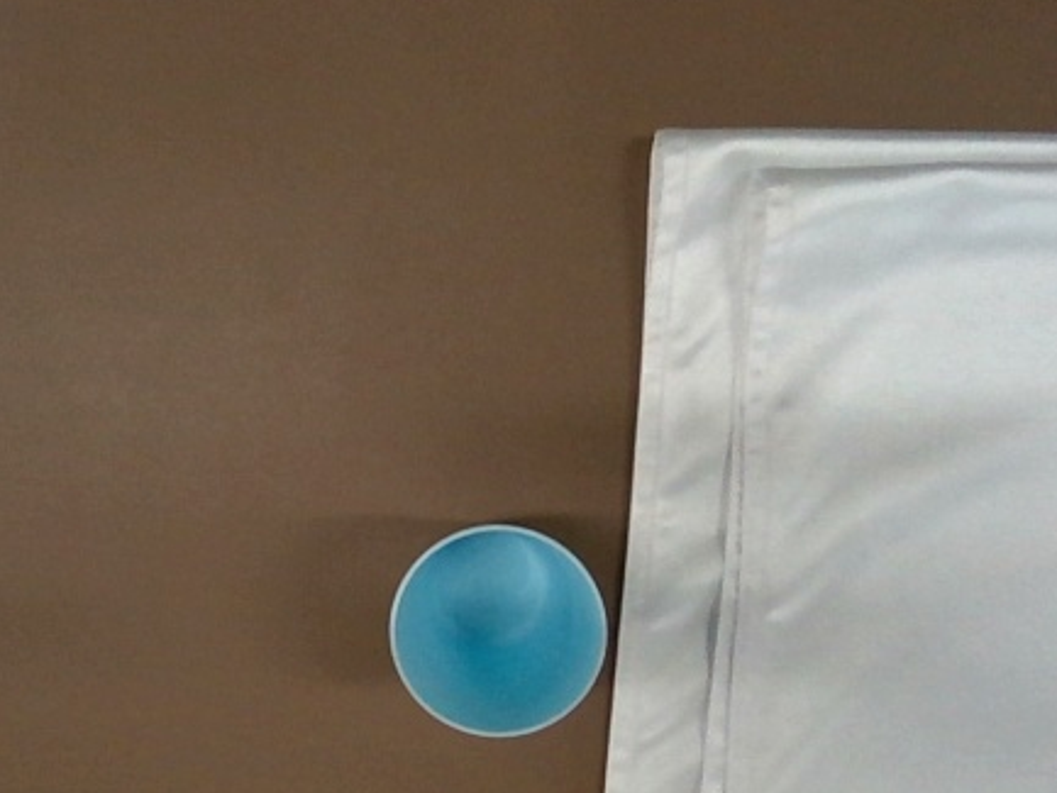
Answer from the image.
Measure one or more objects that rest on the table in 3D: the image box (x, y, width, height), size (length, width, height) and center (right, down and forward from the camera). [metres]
blue cup: [391, 525, 217, 212]; [0.080, 0.068, 0.069]; [-0.013, 0.090, 0.377] m

